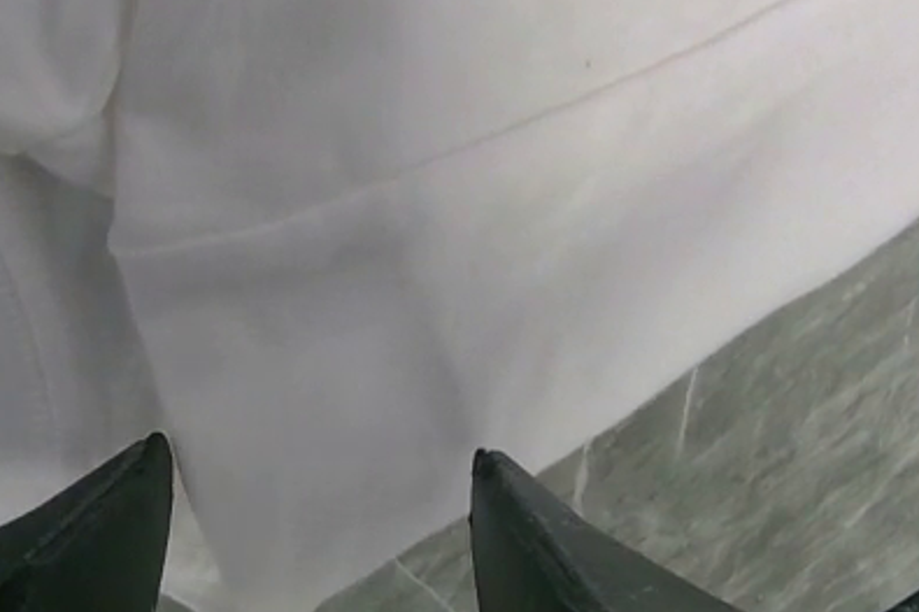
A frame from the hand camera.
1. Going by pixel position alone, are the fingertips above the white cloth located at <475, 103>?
No.
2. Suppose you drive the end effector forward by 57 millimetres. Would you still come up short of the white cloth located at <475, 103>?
No
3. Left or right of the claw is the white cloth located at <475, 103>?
It's right for the white cloth located at <475, 103>.
